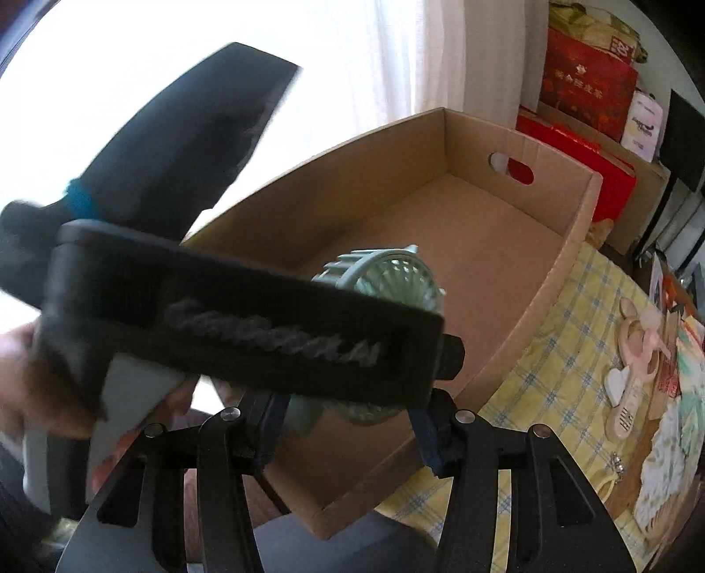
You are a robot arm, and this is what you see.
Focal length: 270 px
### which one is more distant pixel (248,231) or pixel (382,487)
pixel (248,231)

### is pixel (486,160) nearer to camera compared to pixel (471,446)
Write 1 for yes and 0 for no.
0

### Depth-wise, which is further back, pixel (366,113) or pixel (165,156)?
pixel (366,113)

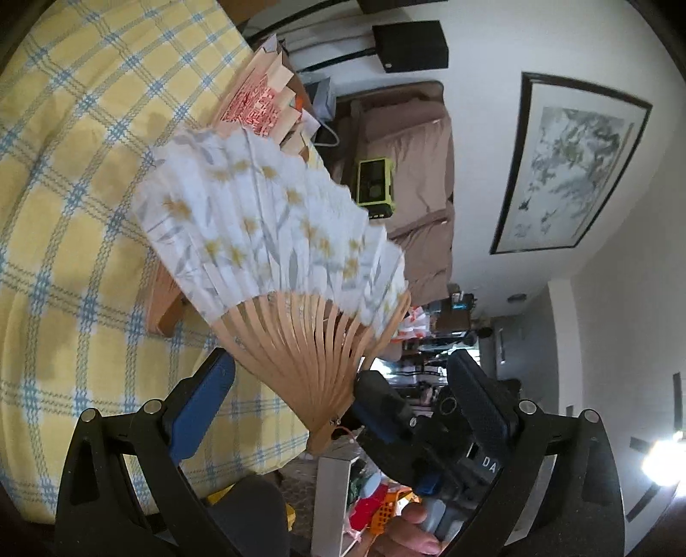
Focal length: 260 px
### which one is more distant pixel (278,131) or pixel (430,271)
pixel (430,271)

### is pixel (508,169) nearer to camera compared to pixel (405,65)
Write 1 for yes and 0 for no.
0

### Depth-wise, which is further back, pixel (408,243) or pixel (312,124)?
pixel (408,243)

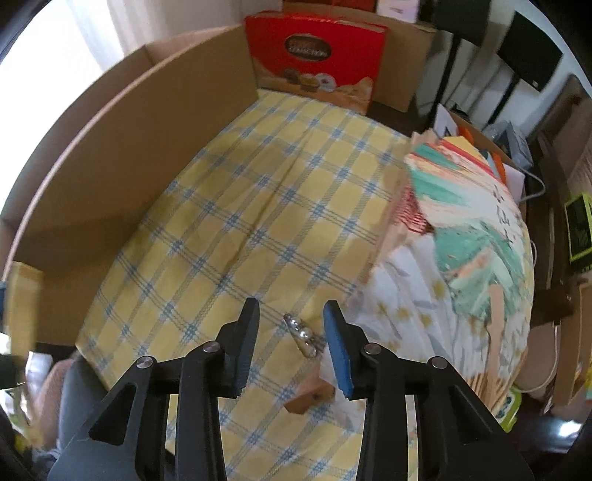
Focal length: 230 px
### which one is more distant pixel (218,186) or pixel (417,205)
pixel (218,186)

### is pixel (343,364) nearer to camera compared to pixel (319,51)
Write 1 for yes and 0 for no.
1

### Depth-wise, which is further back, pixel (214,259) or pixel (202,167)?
pixel (202,167)

